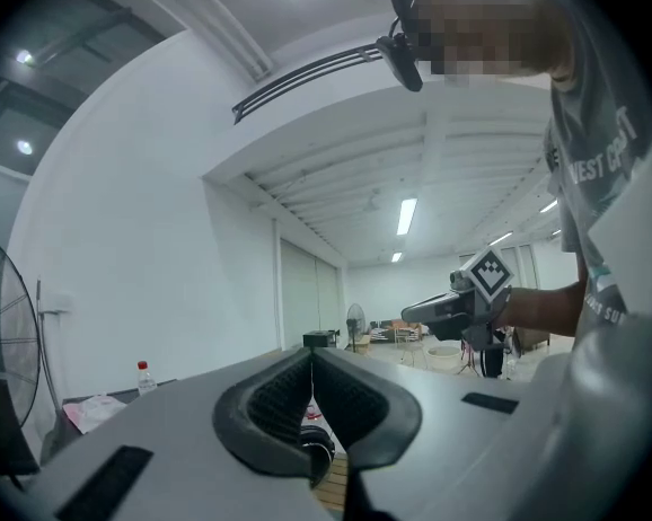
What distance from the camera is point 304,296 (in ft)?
10.087

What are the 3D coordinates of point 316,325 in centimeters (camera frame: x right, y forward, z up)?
(-18.7, 337.5, -134.4)

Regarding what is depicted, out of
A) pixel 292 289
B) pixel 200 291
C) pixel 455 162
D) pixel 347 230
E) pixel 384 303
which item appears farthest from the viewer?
pixel 384 303

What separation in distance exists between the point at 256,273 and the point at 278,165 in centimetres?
118.3

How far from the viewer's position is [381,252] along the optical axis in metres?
4.955

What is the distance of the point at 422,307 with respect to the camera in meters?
0.270

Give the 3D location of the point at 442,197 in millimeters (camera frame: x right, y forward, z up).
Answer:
(1787, 2286, 957)

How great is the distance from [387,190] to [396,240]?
2184 mm

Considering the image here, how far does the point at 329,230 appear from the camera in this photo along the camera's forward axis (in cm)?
337.6

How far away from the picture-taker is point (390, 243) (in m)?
4.203

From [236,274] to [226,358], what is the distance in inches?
30.10

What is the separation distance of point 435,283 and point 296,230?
5193 mm

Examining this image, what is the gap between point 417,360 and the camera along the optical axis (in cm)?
320.2

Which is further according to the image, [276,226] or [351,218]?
[351,218]

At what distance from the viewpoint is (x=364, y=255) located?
210.16 inches

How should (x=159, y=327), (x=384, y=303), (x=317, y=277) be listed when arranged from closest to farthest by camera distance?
(x=159, y=327) → (x=317, y=277) → (x=384, y=303)

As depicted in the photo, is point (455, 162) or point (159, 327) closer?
point (159, 327)

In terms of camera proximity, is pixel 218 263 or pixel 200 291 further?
pixel 218 263

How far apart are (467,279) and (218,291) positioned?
60.78 inches

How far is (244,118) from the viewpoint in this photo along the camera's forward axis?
1.150 metres

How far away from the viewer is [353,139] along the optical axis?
137.8 cm

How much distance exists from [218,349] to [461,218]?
14.048ft

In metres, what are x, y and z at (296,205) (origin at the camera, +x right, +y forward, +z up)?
(-0.429, 2.402, 0.803)
